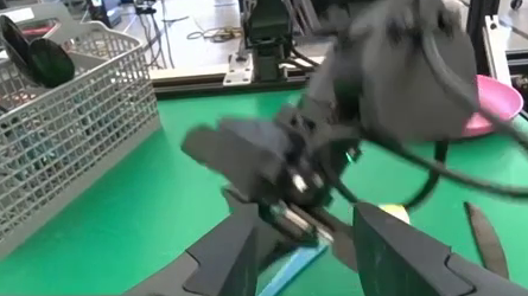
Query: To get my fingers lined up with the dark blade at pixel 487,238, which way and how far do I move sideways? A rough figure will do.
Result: Right 180 mm.
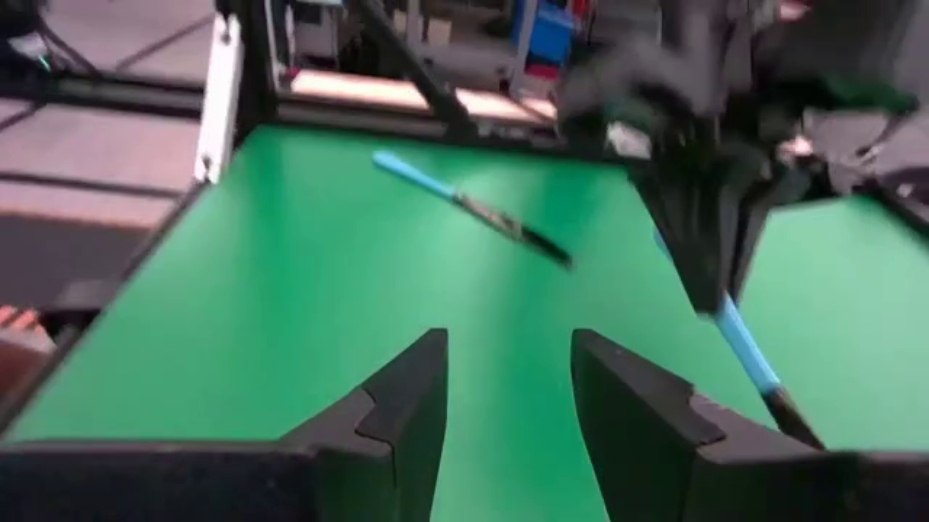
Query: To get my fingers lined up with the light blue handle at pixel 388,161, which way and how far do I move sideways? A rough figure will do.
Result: Left 89 mm.
